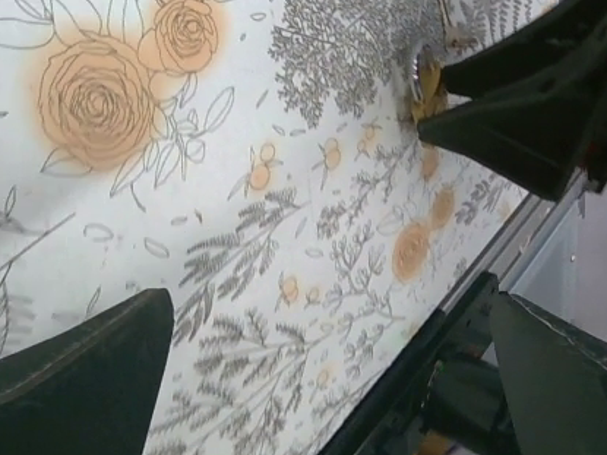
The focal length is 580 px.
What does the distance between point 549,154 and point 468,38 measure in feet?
0.368

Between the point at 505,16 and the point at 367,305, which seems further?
the point at 505,16

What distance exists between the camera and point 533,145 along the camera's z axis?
0.273 m

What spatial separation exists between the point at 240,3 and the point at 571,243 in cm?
49.2

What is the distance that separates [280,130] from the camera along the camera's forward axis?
0.251 metres

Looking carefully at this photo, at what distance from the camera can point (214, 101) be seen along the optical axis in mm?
222

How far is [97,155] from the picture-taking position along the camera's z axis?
0.193 meters

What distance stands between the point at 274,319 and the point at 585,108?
17.0cm

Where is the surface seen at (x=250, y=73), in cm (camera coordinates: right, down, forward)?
(-2.1, -6.1, 23.2)

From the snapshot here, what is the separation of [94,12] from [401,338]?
0.270 m

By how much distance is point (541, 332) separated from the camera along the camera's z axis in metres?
0.114

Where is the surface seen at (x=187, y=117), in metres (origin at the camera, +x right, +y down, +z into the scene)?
(-0.042, -0.041, 0.216)

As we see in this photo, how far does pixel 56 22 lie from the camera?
0.174 metres

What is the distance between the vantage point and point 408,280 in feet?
1.190

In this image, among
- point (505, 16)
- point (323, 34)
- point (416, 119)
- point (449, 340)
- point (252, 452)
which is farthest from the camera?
point (449, 340)

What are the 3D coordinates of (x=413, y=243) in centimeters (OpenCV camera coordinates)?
(6.9, 1.0, 35.7)

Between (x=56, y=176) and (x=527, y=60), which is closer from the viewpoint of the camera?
(x=56, y=176)

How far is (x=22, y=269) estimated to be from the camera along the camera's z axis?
0.604 ft

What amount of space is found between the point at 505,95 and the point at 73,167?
19.0 centimetres

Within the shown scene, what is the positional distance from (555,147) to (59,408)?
24.4 centimetres

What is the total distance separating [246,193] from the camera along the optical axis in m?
0.246

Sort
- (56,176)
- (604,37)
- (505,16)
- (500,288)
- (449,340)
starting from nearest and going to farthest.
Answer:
(56,176) < (604,37) < (505,16) < (449,340) < (500,288)

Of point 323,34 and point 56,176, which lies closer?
point 56,176
